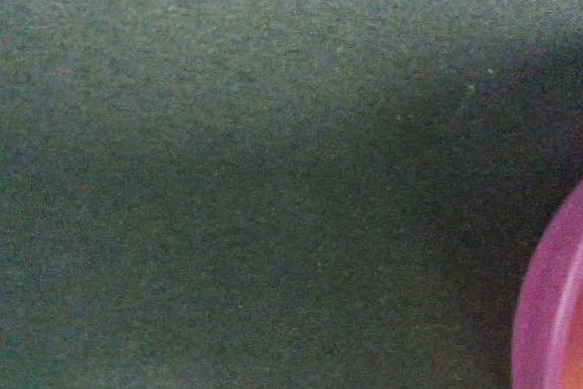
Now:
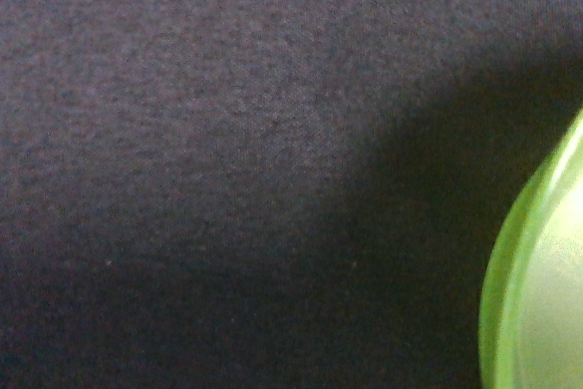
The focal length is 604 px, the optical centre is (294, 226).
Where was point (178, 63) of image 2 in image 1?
out of view
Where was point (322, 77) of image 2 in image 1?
out of view
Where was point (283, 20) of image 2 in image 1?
out of view
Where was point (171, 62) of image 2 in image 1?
out of view
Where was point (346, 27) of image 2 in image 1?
out of view
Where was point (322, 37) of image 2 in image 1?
out of view
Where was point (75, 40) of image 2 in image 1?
out of view
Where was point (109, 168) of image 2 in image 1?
out of view
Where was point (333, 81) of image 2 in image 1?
out of view
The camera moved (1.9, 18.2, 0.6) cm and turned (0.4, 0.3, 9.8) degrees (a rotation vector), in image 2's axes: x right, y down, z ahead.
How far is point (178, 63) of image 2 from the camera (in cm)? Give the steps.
In image 1: out of view, so can't triangulate
Depth ≈ 11.5 cm
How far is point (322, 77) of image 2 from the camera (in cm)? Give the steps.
In image 1: out of view, so can't triangulate
Depth ≈ 11.4 cm
